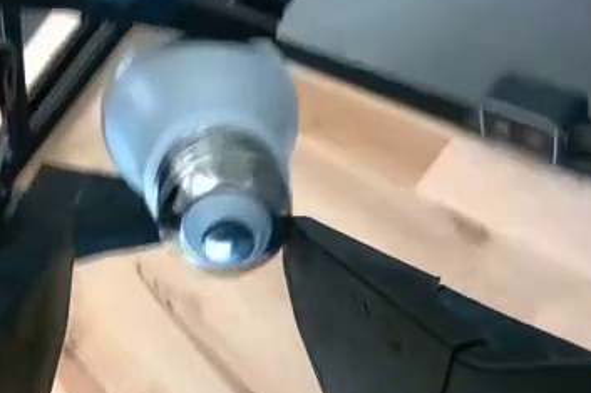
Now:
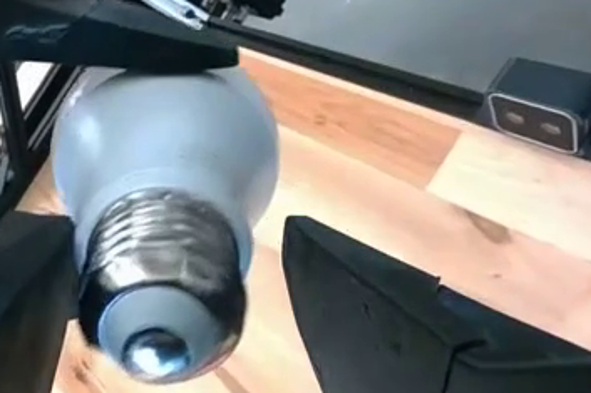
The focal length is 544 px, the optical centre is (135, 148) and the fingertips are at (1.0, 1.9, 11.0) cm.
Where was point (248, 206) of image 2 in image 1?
[284, 150]
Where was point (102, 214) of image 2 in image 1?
[175, 143]
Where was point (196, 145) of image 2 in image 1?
[241, 97]
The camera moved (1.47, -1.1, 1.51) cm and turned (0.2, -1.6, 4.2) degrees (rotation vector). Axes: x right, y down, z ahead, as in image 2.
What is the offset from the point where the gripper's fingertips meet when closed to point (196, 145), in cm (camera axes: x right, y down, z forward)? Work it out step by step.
Match in image 1: (241, 97)
Lens distortion: small
With the camera's turn undone = (241, 97) rotated by (-0.2, 1.6, -4.2) degrees = (253, 90)
Disparity in x = 253 - 196 = 57 px
Pixels from centre = 253 - 135 = 118 px
Depth = (focal length · move right - pixels from centre · move ahead) / disparity = (544 · 1.47 - 118 · 1.51) / 57 = (799.68 - 178.18) / 57 = 621.5 / 57 = 10.9 cm
Right of the camera = (x - centre x) · depth / focal length = (196 - 135) · 10.9 / 544 = 1.2 cm
Down from the camera = (y - centre y) · depth / focal length = (145 - 148) · 10.9 / 544 = -0.1 cm
From the fingertips = (right, down, depth) - fingertips = (1.2, -0.1, 10.9) - (1.0, 1.9, 11.0) = (0.2, -2.0, -0.1) cm
Between the fingers? no
